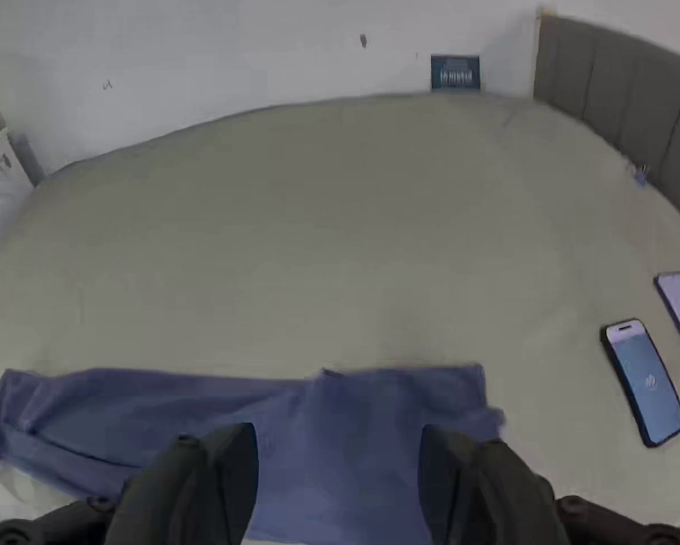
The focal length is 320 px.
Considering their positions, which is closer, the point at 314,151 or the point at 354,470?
the point at 354,470

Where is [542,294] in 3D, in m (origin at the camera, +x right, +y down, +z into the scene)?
(0.240, 0.023, 0.332)

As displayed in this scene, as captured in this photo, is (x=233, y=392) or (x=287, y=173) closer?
(x=233, y=392)

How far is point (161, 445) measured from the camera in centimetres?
24.1

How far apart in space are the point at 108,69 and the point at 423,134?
1.179 meters

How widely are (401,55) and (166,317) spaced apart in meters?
1.042

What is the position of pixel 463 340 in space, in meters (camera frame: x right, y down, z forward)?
(0.127, 0.069, 0.309)

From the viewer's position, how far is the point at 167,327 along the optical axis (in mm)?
365

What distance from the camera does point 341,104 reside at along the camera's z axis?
0.915 meters

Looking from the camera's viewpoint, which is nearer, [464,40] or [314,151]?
[314,151]

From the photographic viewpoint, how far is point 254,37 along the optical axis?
0.856 m

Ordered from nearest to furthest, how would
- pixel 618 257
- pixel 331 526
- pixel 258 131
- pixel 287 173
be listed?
pixel 331 526 < pixel 618 257 < pixel 287 173 < pixel 258 131

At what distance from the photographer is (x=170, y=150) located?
865mm

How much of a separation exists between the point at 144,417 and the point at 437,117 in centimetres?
84.4

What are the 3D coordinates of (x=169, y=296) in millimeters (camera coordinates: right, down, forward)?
(-236, 31, 404)

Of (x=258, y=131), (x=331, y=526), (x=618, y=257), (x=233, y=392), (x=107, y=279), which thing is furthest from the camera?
(x=258, y=131)

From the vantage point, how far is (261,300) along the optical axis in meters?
0.378

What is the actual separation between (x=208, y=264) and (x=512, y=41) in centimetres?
117.9

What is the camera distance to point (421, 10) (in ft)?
2.610

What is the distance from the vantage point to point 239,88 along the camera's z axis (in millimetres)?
976

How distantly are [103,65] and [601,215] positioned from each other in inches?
61.45

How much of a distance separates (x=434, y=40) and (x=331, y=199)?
0.812m

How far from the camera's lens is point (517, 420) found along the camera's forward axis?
9.67 inches
